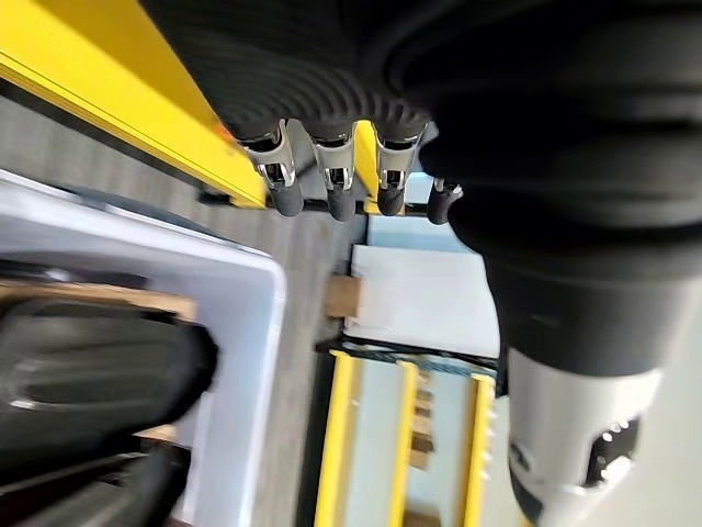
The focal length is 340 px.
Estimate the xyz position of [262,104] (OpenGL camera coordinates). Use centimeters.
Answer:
(-2.5, 4.6, -9.0)

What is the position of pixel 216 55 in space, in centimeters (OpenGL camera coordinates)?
(-3.0, 4.9, -7.4)

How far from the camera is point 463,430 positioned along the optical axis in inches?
55.77

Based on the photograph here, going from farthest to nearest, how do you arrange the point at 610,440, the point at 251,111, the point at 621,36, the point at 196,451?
the point at 196,451 > the point at 251,111 > the point at 610,440 > the point at 621,36

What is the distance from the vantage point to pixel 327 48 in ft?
0.223

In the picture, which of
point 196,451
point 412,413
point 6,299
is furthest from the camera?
point 412,413

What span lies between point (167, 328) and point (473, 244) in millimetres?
459

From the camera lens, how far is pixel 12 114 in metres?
0.579

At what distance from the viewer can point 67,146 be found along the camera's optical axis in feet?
2.131

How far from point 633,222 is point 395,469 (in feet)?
5.043

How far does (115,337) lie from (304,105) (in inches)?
15.73

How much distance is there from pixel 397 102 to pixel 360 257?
150.5 cm

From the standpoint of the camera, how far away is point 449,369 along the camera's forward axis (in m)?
1.423

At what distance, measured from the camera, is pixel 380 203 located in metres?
0.187

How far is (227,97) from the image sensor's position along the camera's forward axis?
8.8cm

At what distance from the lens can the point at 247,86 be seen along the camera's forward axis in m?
0.083

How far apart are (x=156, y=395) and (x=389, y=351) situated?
1.129 meters

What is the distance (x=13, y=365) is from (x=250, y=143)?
1.074ft

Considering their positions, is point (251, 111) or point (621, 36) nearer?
point (621, 36)

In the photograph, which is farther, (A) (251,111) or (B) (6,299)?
(B) (6,299)

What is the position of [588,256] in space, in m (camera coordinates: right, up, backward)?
(0.033, 0.004, -0.049)

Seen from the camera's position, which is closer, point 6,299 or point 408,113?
point 408,113

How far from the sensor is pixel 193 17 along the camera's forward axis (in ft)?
0.213
